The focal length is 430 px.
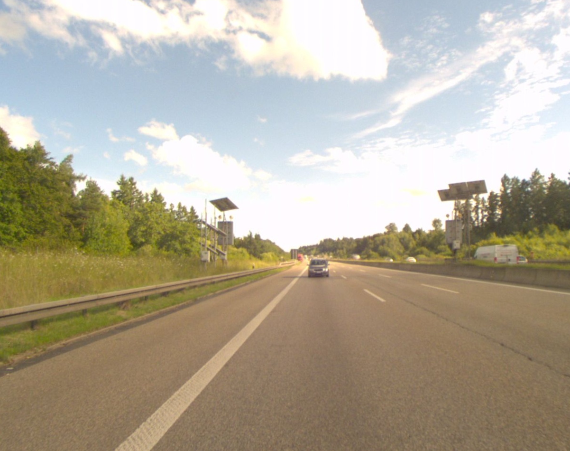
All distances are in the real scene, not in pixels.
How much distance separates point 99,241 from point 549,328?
77977mm

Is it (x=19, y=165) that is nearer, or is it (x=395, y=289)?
(x=395, y=289)

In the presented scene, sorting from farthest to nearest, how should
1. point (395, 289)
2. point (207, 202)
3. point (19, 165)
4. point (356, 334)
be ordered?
point (19, 165)
point (207, 202)
point (395, 289)
point (356, 334)

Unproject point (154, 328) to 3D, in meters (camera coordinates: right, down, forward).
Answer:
(-3.28, 2.65, 11.08)

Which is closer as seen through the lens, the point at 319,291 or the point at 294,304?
the point at 294,304

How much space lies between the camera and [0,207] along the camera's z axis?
2103 inches

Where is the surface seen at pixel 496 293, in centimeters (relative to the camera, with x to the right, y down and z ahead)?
(883, 283, 1714)

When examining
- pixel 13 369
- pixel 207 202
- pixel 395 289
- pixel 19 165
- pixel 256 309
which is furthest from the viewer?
pixel 19 165

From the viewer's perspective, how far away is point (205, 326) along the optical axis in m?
11.0

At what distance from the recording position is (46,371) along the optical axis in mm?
7009

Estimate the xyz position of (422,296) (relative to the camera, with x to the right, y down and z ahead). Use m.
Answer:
(5.68, 2.91, 17.08)

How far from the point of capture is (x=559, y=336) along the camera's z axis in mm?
8033

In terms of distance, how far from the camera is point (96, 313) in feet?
41.2

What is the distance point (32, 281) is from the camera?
15.3 m

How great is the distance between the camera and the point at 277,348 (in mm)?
8092

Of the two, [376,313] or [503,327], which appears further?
[376,313]

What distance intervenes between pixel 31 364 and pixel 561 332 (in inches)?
403

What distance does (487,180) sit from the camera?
3189cm

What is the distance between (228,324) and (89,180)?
79.7m

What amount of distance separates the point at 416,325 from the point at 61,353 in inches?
300

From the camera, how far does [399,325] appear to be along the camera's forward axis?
33.2 feet

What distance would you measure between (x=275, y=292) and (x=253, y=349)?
13.3 metres

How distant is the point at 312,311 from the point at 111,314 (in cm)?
591
